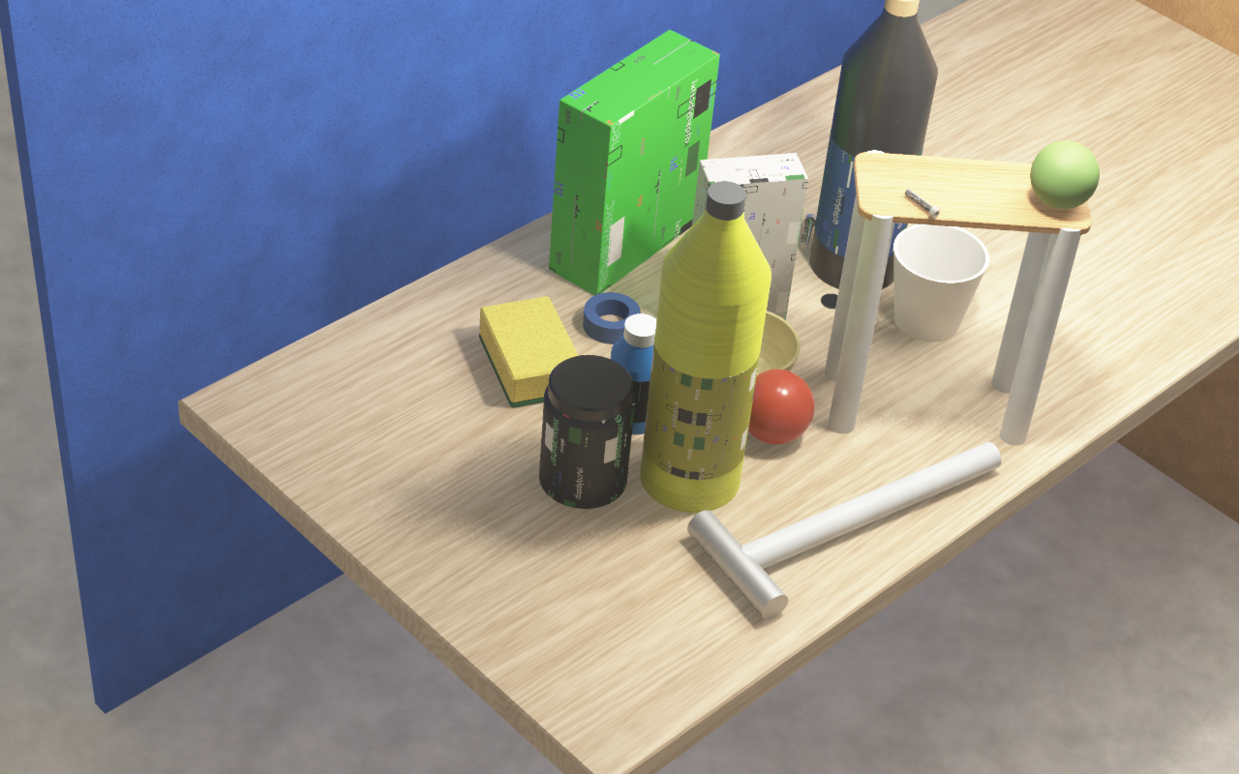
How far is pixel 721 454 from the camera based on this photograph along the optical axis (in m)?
1.833

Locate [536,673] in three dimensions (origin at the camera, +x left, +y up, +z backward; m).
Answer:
(0.066, -0.228, -1.728)

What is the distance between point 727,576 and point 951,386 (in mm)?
342

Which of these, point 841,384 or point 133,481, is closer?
point 841,384

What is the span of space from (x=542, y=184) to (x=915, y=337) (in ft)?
1.902

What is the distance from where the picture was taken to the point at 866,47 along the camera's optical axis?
1.961 m

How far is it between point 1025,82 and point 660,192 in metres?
0.544

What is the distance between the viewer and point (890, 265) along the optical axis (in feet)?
6.900

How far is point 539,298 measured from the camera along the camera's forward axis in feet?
6.610

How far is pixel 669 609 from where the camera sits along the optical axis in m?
1.789

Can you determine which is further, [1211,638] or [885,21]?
[1211,638]

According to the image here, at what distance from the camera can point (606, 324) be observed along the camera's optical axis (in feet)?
6.632

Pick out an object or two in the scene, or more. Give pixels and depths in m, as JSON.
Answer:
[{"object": "ball", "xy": [1065, 174], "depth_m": 1.782}]

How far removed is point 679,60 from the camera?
203.3cm

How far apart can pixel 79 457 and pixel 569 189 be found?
57.5 centimetres

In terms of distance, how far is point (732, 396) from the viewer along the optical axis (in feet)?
5.874

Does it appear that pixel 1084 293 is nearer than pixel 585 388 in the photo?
No

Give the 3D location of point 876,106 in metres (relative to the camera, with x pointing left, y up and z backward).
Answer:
(-0.232, 0.253, -1.969)
